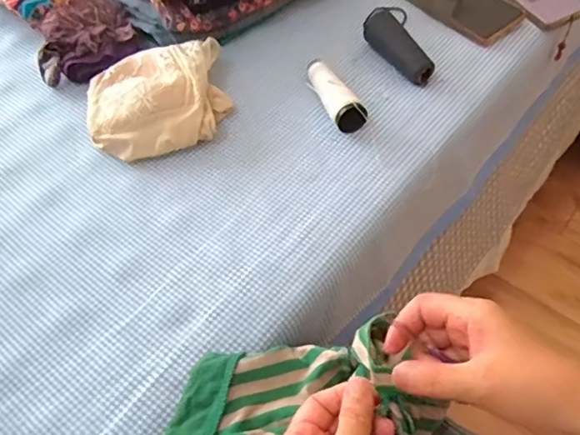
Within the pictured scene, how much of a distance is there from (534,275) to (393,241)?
0.558 m

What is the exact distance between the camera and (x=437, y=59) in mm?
644

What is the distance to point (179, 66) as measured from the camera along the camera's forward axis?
0.609m

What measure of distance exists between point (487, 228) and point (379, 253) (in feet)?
0.983

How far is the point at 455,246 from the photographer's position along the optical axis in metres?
0.714

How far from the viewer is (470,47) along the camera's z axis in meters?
0.649

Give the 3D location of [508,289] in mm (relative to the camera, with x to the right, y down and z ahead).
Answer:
(413, 136, 986)

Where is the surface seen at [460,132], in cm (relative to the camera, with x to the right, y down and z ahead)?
(19.3, -9.7, 59.3)

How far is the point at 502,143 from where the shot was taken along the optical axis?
27.75 inches

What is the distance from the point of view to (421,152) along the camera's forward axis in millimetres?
571

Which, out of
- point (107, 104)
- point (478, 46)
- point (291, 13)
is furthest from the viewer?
point (291, 13)

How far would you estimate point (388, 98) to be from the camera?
614mm

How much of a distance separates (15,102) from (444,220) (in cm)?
55.1

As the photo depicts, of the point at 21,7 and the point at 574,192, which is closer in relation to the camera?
the point at 21,7

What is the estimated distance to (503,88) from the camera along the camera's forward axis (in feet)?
2.104

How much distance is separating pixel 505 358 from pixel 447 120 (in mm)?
344

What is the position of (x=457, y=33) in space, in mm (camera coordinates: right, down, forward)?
(213, -234, 666)

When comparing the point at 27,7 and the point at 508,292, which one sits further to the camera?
the point at 508,292

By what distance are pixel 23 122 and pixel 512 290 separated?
859 millimetres

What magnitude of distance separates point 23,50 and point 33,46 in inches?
0.70

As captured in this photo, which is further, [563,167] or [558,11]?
[563,167]

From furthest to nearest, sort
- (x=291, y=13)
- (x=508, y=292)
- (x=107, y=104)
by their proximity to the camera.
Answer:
(x=508, y=292) > (x=291, y=13) > (x=107, y=104)

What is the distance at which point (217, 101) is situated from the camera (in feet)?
1.982
